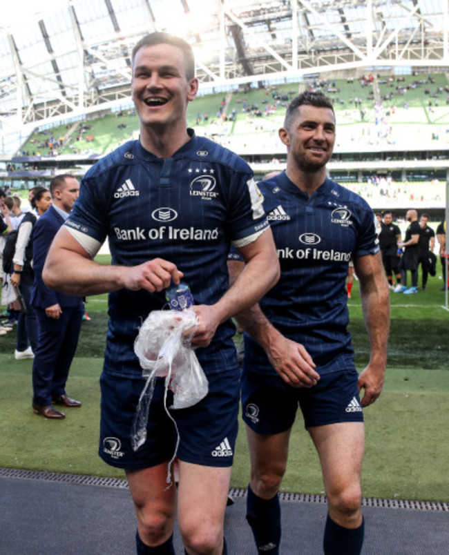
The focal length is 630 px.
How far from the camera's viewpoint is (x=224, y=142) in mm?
46500

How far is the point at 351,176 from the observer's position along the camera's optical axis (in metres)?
47.0

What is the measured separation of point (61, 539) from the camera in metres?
3.04

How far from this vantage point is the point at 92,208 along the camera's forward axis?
2068 mm

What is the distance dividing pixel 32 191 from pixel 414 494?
17.6 ft

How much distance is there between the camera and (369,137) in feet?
149

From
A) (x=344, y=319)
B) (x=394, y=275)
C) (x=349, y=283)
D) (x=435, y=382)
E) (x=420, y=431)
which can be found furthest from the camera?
(x=394, y=275)

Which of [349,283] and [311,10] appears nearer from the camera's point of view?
[349,283]

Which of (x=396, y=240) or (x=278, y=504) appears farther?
(x=396, y=240)

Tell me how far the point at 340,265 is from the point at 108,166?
3.43 ft

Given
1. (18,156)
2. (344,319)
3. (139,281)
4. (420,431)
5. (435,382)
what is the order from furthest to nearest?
(18,156)
(435,382)
(420,431)
(344,319)
(139,281)

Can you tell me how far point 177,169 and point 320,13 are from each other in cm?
3966

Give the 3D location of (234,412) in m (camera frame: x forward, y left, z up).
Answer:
(2.10, -0.03, -0.45)

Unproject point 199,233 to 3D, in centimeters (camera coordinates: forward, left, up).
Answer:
(201, 8, 14)

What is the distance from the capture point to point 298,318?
2.48 metres

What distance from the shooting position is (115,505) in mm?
3398

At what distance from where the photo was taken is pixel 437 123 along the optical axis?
1791 inches

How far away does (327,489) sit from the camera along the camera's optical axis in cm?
228

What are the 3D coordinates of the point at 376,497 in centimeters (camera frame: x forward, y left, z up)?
(351, -85, -123)

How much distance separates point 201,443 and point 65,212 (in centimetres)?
334

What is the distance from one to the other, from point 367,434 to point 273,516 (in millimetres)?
2160

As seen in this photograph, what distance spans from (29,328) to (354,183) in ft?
135

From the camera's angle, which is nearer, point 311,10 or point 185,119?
point 185,119
